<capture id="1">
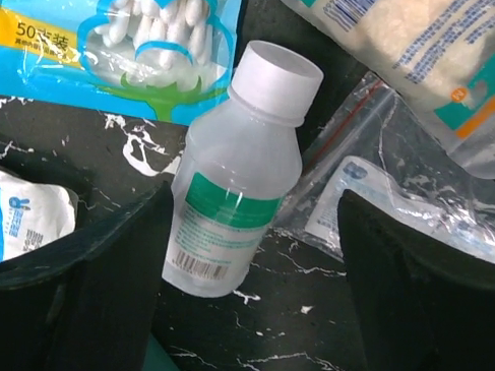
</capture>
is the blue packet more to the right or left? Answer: left
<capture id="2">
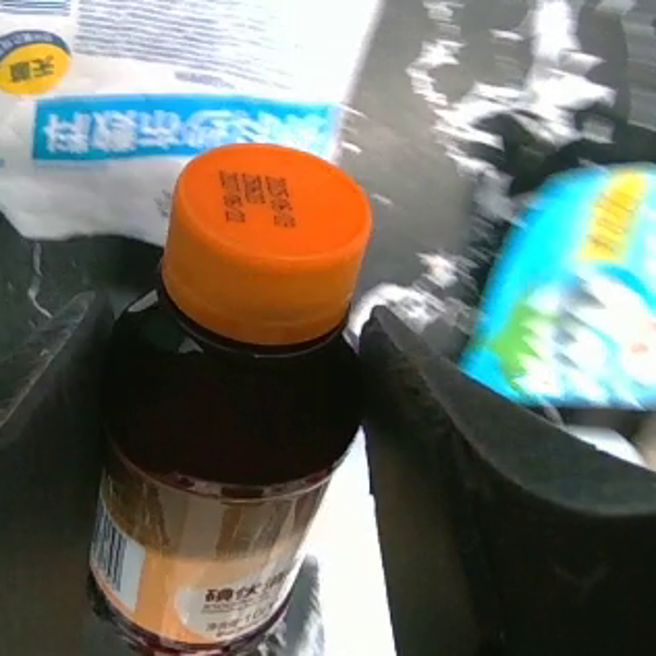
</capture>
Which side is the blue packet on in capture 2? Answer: right
